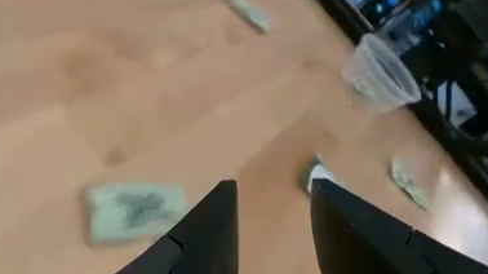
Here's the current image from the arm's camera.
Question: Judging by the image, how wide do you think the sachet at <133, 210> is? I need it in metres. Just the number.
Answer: 0.03

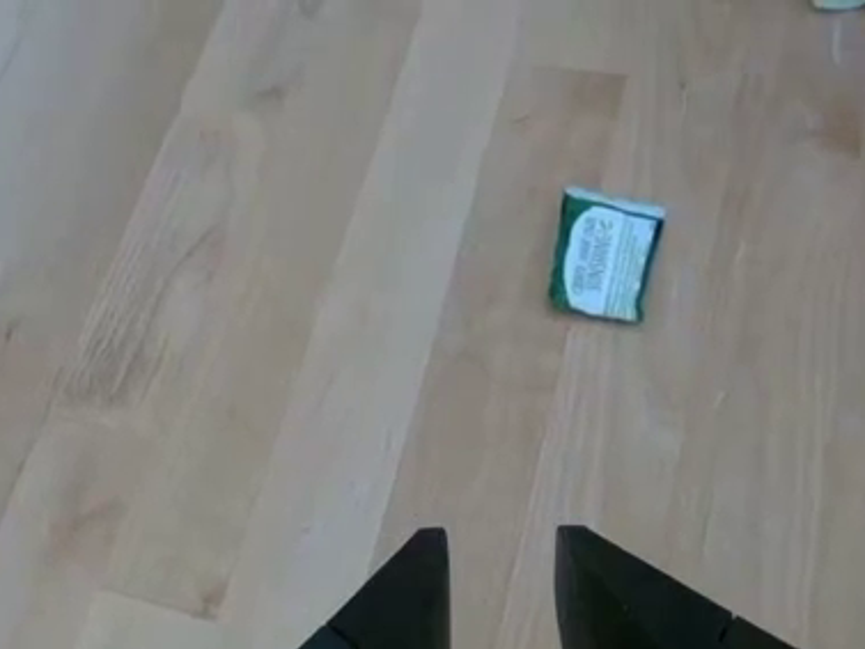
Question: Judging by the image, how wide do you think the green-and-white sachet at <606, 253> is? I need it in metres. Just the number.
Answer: 0.04

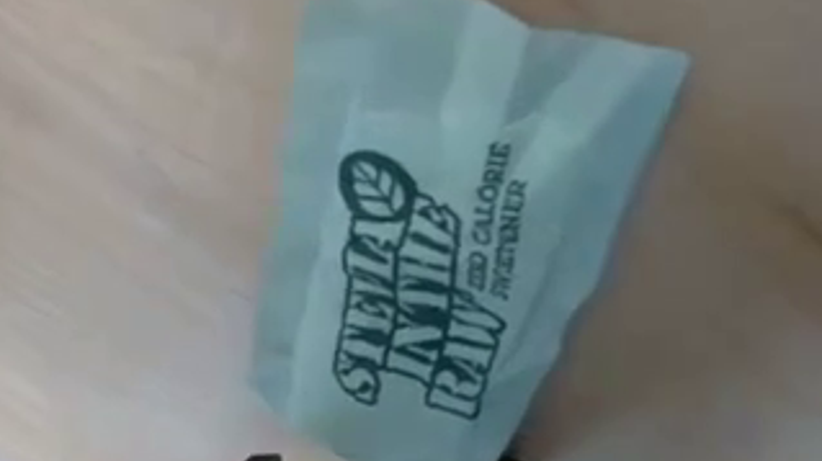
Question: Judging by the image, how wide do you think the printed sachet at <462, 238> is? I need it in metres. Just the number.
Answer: 0.03

